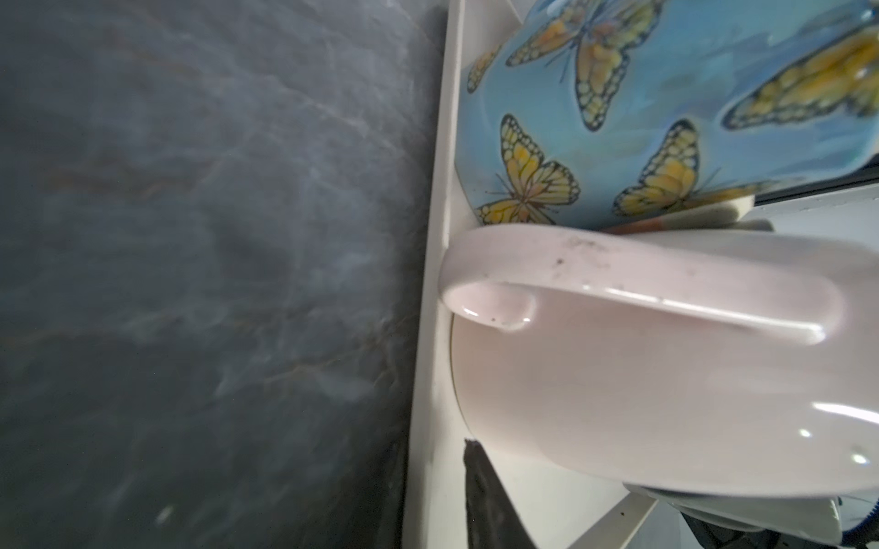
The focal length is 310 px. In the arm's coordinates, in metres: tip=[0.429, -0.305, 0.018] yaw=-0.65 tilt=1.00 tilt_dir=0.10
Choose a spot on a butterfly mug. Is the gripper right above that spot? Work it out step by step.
Butterfly mug: at (642, 104)
Going straight down, the gripper lands at: (430, 456)
Offset right in the image ~ 0.015 m
Offset up in the image ~ 0.091 m
Image right, in the arm's axes = (cos(yaw), sin(yaw)) = (cos(-0.65), sin(-0.65)) = (0.796, -0.605)
Image up, in the arm's axes = (-sin(yaw), cos(yaw)) = (0.605, 0.796)
Move = offset right * image right + offset up * image up = 0.015 * (0.796, -0.605) + 0.091 * (0.605, 0.796) = (0.067, 0.063) m
Target = tip + move = (0.429, -0.305) + (0.067, 0.063) = (0.496, -0.242) m
Distance to move = sqrt(0.067**2 + 0.063**2) = 0.092 m
Lined up (within 0.02 m)? 0.092 >= 0.02, so no
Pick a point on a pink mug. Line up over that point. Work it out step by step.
Pink mug: at (665, 380)
Going straight down, the gripper lands at: (430, 456)
Offset right in the image ~ 0.012 m
Offset up in the image ~ 0.025 m
Image right, in the arm's axes = (cos(yaw), sin(yaw)) = (cos(-0.65), sin(-0.65)) = (0.796, -0.605)
Image up, in the arm's axes = (-sin(yaw), cos(yaw)) = (0.605, 0.796)
Move = offset right * image right + offset up * image up = 0.012 * (0.796, -0.605) + 0.025 * (0.605, 0.796) = (0.025, 0.013) m
Target = tip + move = (0.429, -0.305) + (0.025, 0.013) = (0.454, -0.292) m
Distance to move = sqrt(0.025**2 + 0.013**2) = 0.028 m
Lined up before moving (within 0.02 m)? 0.028 >= 0.02, so no
